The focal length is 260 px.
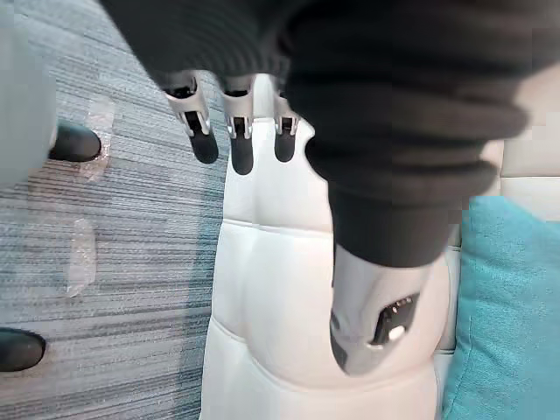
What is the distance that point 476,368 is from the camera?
412 mm

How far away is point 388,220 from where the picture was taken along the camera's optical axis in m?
0.056

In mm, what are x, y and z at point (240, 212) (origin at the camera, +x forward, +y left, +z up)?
(489, 87, 8)

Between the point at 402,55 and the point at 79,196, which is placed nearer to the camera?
the point at 402,55

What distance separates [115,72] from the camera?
53.3cm

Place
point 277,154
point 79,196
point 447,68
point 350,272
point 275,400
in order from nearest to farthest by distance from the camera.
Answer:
point 447,68
point 350,272
point 277,154
point 275,400
point 79,196

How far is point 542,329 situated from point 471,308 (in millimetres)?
90

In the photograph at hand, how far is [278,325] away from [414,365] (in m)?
0.226

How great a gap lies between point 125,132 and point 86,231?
0.210 m

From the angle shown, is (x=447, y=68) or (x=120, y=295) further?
(x=120, y=295)

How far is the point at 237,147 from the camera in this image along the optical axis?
0.569ft

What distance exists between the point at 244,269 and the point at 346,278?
390mm

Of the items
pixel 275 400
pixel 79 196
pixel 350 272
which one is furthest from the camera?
pixel 79 196

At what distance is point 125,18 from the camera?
0.211 feet

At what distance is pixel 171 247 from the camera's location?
1.942ft

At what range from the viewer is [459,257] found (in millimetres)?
467

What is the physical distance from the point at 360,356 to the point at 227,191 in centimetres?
49.5

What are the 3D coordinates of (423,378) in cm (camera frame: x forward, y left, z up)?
(41.9, -21.6, -25.7)

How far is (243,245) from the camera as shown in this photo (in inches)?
17.91

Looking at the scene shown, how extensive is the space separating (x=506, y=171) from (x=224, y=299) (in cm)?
68.6

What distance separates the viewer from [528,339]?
0.386 meters

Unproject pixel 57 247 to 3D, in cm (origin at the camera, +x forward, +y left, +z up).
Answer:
(48.2, 41.8, -5.7)

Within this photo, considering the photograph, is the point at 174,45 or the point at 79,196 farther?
the point at 79,196
